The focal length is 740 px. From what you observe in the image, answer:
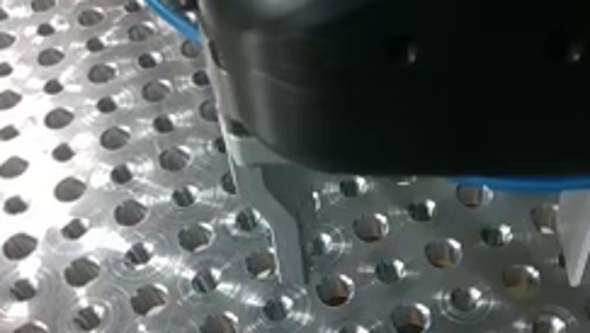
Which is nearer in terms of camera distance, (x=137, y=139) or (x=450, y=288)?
(x=450, y=288)

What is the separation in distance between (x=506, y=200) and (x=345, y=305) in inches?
1.98

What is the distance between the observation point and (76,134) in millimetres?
223

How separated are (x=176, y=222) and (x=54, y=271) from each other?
32mm

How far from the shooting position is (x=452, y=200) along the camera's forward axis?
0.188 m

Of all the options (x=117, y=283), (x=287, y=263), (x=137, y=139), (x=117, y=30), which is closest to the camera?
(x=287, y=263)

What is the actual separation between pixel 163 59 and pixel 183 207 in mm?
60

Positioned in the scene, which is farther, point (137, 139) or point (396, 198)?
point (137, 139)

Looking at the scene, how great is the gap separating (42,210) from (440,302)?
10.9 centimetres

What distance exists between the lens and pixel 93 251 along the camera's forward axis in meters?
0.196

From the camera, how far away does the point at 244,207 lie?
0.645 feet

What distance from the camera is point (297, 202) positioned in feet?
0.496

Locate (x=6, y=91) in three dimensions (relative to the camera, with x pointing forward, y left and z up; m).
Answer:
(0.240, 0.087, 0.022)

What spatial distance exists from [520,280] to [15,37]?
0.179m

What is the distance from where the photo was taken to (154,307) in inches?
7.18

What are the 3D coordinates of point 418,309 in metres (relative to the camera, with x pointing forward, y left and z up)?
(0.170, -0.029, -0.034)

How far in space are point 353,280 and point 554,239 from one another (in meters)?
0.051

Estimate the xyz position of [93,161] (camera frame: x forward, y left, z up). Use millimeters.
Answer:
(216, 56, 1)

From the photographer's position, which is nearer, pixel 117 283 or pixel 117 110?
pixel 117 283

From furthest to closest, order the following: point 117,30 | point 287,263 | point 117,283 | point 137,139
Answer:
1. point 117,30
2. point 137,139
3. point 117,283
4. point 287,263

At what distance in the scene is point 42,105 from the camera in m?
0.234

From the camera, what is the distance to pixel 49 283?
19.1cm

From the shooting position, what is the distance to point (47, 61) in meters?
0.247
